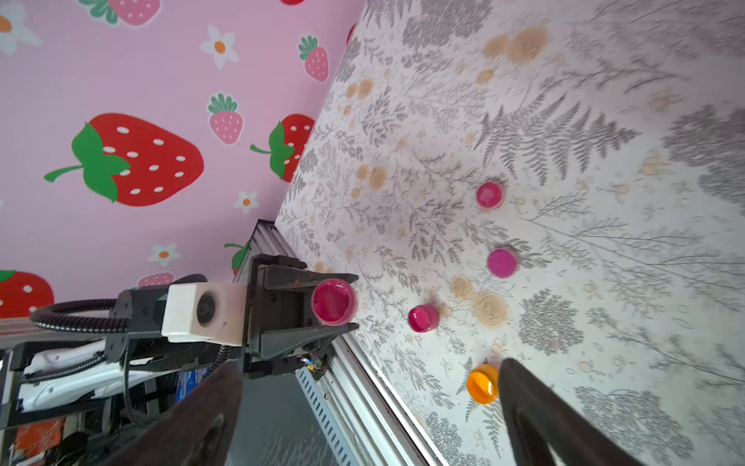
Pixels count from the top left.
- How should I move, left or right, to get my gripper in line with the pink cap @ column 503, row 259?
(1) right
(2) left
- 1
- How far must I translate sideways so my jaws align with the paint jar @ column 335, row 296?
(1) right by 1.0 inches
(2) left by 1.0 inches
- 2
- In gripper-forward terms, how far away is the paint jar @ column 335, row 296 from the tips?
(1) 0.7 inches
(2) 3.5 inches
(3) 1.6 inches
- 2
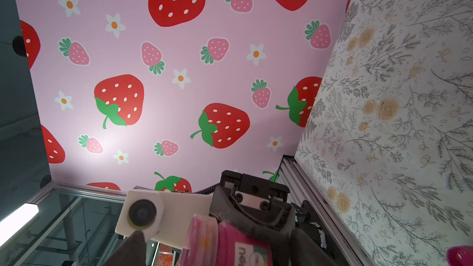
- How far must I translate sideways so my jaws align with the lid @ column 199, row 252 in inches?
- left by 0.3 inches
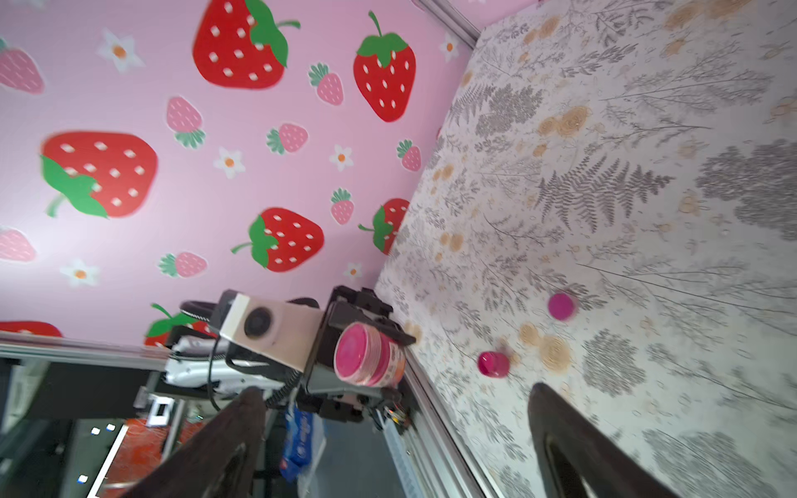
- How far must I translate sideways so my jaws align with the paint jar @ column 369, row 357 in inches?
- left by 0.6 inches
